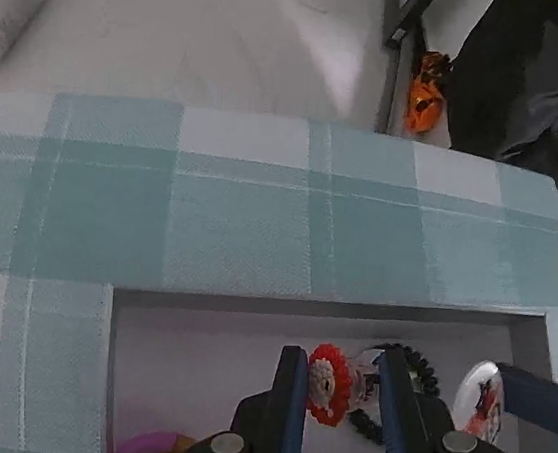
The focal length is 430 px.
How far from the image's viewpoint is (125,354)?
0.539 feet

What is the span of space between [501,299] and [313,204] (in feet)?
0.436

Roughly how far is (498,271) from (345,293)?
0.111 meters

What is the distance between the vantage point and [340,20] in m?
0.991

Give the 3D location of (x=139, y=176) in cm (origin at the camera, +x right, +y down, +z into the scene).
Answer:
(-6.8, -2.5, 20.1)

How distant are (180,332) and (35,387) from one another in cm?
6.9

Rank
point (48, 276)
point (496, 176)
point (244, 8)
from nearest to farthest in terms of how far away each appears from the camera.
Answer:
point (48, 276) → point (496, 176) → point (244, 8)

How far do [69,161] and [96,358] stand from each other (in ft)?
0.312

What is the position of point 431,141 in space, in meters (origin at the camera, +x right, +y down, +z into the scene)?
(0.287, -0.166, 0.774)

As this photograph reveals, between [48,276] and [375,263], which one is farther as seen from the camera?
[375,263]

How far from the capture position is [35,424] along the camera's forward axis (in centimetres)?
14.4

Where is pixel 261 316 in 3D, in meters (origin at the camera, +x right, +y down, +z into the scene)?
(-0.007, 0.033, 0.153)

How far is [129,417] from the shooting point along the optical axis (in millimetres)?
154

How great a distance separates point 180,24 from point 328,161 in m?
0.754

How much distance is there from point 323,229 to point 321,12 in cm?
93.8

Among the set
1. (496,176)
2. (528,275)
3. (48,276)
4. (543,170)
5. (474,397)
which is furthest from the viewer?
(543,170)

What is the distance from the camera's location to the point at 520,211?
10.75 inches

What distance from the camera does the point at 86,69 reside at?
71.5 centimetres

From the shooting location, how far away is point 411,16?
88.2 cm

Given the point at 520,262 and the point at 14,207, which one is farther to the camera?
the point at 520,262

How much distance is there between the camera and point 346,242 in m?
0.221

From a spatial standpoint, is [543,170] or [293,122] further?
[543,170]

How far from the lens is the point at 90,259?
17.9 cm
